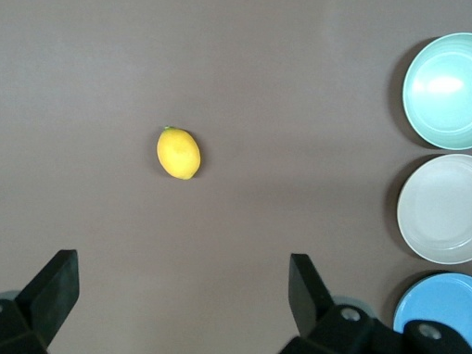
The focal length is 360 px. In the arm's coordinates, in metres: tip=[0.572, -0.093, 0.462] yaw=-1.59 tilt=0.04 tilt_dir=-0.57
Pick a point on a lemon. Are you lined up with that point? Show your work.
Lemon: at (178, 152)
Where the gripper would land: (195, 160)
Gap right in the picture: about -0.027 m
Gap up in the picture: about 0.013 m
Picture right, in the arm's axes = (cos(yaw), sin(yaw)) = (cos(-1.59), sin(-1.59)) = (-0.019, -1.000)
Picture up, in the arm's axes = (-sin(yaw), cos(yaw)) = (1.000, -0.019)
Move = gap right * picture right + gap up * picture up = -0.027 * (-0.019, -1.000) + 0.013 * (1.000, -0.019) = (0.014, 0.027) m
Target = tip + move = (0.572, -0.093) + (0.014, 0.027) = (0.586, -0.066) m
Length of the move = sqrt(0.014^2 + 0.027^2) = 0.030 m
Lined up (within 0.02 m)? 0.030 >= 0.02, so no
